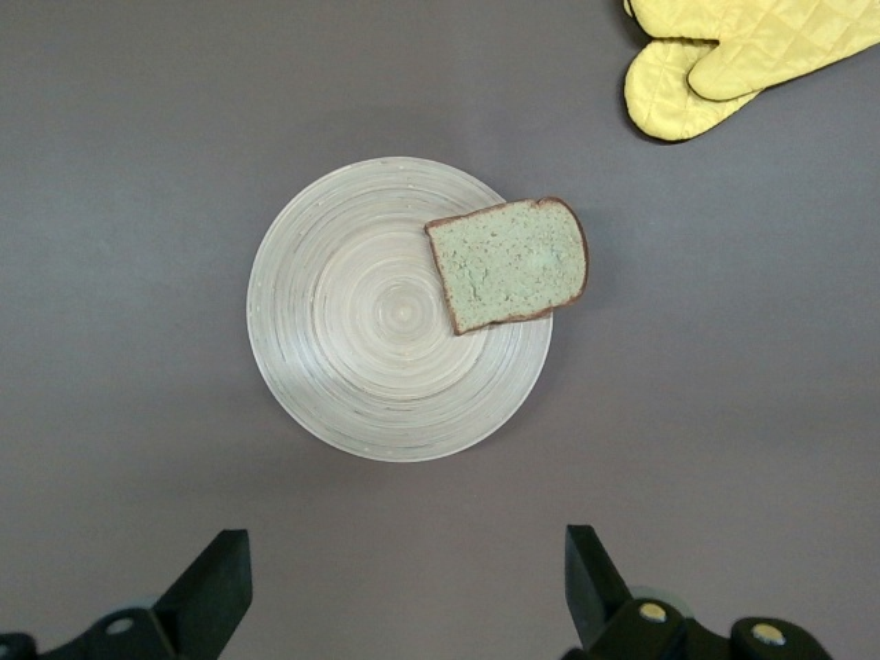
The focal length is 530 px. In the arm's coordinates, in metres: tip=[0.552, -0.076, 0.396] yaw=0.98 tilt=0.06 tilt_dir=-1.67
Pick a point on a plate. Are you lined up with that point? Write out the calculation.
Plate: pixel (359, 354)
Spot straight below the gripper: (453, 352)
Offset right in the image: about -0.098 m
Offset up in the image: about -0.001 m
Image right, in the arm's axes = (cos(yaw), sin(yaw)) = (cos(0.98), sin(0.98)) = (0.557, 0.830)
Image up, in the arm's axes = (-sin(yaw), cos(yaw)) = (-0.830, 0.557)
Move = offset right * image right + offset up * image up = -0.098 * (0.557, 0.830) + (-0.001) * (-0.830, 0.557) = (-0.054, -0.082) m
Goal = tip + move = (0.552, -0.076) + (-0.054, -0.082) = (0.498, -0.158) m
Length of the move = sqrt((-0.054)^2 + (-0.082)^2) = 0.098 m
Lined up (within 0.02 m)? 0.098 >= 0.02, so no
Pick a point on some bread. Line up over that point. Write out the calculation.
Bread: pixel (512, 261)
Spot straight below the gripper: (453, 352)
Offset right in the image: about 0.057 m
Offset up in the image: about 0.090 m
Image right, in the arm's axes = (cos(yaw), sin(yaw)) = (cos(0.98), sin(0.98)) = (0.557, 0.830)
Image up, in the arm's axes = (-sin(yaw), cos(yaw)) = (-0.830, 0.557)
Move = offset right * image right + offset up * image up = 0.057 * (0.557, 0.830) + 0.090 * (-0.830, 0.557) = (-0.043, 0.097) m
Goal = tip + move = (0.552, -0.076) + (-0.043, 0.097) = (0.509, 0.021) m
Length of the move = sqrt((-0.043)^2 + 0.097^2) = 0.106 m
Lined up before moving (within 0.02 m)? 0.106 >= 0.02, so no
